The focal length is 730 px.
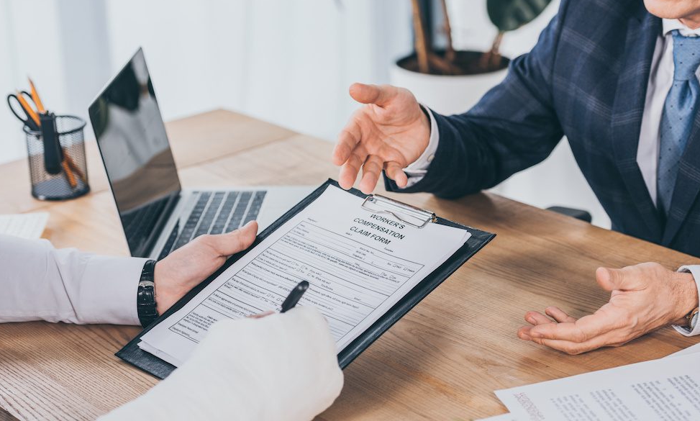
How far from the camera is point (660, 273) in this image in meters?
0.92

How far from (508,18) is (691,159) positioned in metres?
1.39

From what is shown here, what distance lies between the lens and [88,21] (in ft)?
8.29

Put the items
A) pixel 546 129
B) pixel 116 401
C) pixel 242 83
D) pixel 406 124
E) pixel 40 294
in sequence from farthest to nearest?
pixel 242 83, pixel 546 129, pixel 406 124, pixel 40 294, pixel 116 401

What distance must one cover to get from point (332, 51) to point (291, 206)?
7.54ft

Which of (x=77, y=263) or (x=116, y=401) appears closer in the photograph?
(x=116, y=401)

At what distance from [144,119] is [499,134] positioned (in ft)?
2.20

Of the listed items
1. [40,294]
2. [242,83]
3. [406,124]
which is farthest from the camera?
[242,83]

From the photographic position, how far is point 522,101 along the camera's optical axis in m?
1.42

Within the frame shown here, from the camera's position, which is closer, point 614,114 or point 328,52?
point 614,114

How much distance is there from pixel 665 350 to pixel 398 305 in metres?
0.34

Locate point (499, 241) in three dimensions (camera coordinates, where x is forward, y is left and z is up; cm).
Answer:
(115, -24, -5)

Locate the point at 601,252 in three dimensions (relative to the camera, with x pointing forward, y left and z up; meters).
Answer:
(1.11, -0.39, -0.06)

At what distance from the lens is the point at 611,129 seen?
4.25ft

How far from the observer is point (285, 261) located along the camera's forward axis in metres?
0.93

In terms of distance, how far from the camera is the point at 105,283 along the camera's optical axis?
95 cm

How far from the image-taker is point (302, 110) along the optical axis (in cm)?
343

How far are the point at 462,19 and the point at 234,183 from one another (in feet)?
7.45

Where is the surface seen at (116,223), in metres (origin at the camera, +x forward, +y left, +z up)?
(1.24, 0.40, -0.02)

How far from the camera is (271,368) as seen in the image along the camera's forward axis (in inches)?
27.4

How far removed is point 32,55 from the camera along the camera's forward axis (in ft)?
7.91

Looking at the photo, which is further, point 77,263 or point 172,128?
point 172,128

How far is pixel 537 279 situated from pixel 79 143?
85 cm
